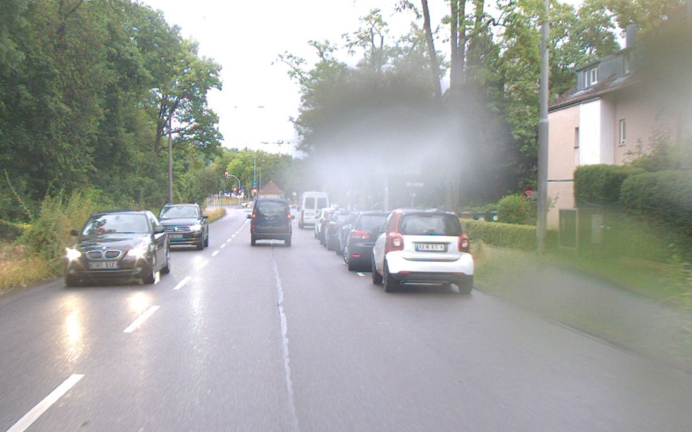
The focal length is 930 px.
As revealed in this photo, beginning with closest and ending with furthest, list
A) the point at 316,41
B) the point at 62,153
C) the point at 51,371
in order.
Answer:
the point at 51,371
the point at 62,153
the point at 316,41

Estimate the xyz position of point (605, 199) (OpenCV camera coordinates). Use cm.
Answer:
(711, -43, 2618)

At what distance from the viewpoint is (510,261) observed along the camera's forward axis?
1796 centimetres

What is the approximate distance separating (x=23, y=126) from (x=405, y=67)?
2253 cm

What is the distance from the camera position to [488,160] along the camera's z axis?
6014cm

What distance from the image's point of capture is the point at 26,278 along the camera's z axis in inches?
744

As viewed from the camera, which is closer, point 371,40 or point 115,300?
point 115,300

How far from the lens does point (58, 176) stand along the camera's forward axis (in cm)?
4553

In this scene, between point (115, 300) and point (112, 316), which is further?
point (115, 300)

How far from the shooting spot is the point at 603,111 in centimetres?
4082

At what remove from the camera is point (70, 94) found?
4728 centimetres

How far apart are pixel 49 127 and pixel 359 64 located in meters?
19.1

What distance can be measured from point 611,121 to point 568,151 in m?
4.96

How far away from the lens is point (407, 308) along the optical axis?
14.3m

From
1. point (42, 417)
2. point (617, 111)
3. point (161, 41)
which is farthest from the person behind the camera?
point (161, 41)

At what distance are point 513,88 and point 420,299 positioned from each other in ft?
164

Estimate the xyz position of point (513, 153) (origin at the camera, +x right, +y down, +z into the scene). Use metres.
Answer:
(10.51, -3.75, 59.53)

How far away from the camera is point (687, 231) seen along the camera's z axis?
20.0m

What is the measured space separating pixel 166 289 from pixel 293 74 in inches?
1691

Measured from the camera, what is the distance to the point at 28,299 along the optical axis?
1574 centimetres

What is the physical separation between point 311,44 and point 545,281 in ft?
158

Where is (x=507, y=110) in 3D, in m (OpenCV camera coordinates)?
(10.13, -6.36, 59.41)

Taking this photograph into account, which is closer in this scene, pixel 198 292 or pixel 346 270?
pixel 198 292
